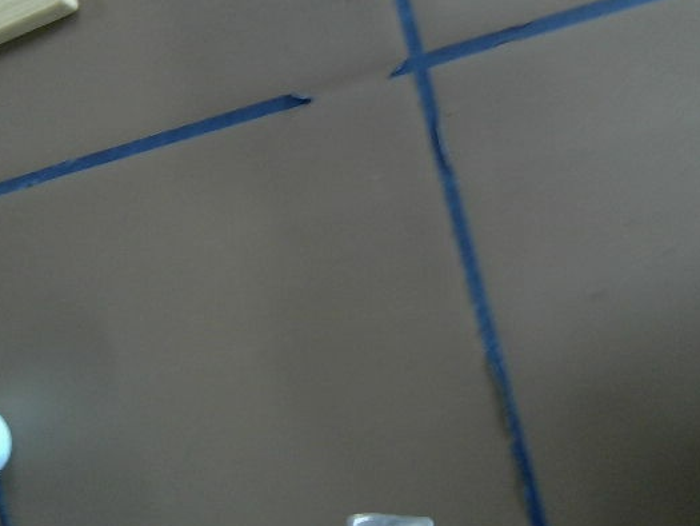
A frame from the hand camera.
At what distance from the camera does point column 620, row 414 appear? Report lengths in millimeters.
I'd say 387mm.
Find the depth of point column 404, row 36. Report lengths in millimeters.
I'd say 393mm.
Is point column 222, row 451 nearer than 330mm to the camera or not?
no
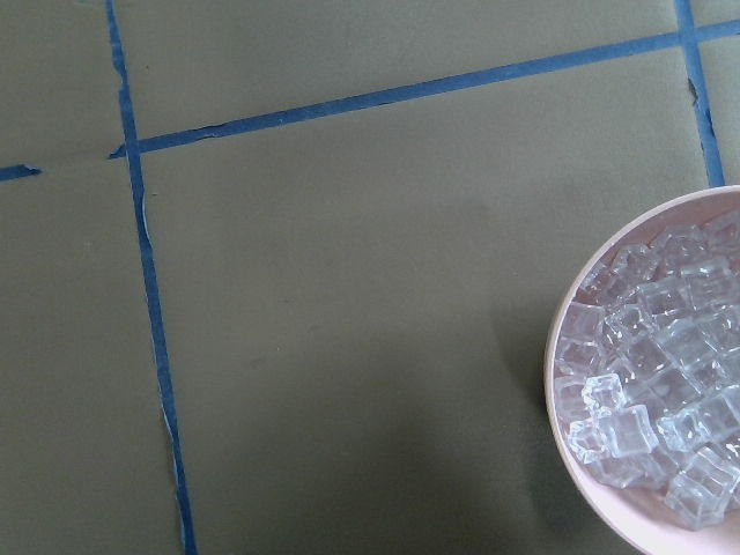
At what distance from the camera does point column 491, row 524 appear? Report lengths in millimeters.
I'd say 371mm.
Find the depth of point column 214, row 406. Report lengths in millimeters.
I'd say 391mm.
Is point column 145, row 386 nearer than 280mm to the camera or not?
no
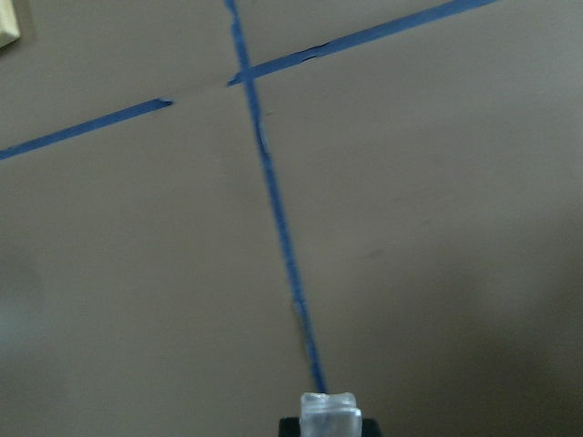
At what distance from the camera does point column 288, row 105 appear? Report lengths in millimeters.
I'd say 350mm.
Find the depth of point column 122, row 286. Report lengths in millimeters.
I'd say 401mm.
Is point column 168, row 146 nearer than 160mm to the camera or not?
no
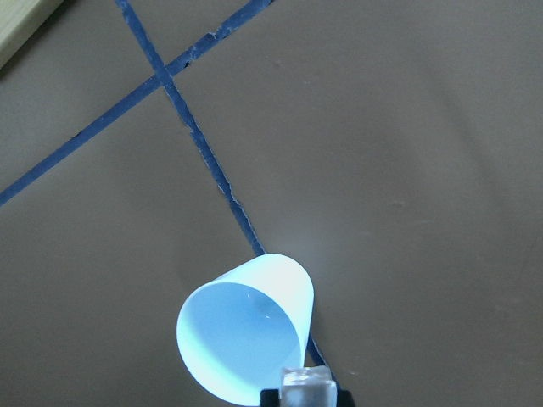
At what distance from the camera does point column 377, row 120 appear? Report lengths in millimeters.
I'd say 256mm.
Find the depth of point column 447, row 79. Report lengths in millimeters.
I'd say 240mm.
Is point column 310, row 259 nearer than 190mm to the camera or not?
no
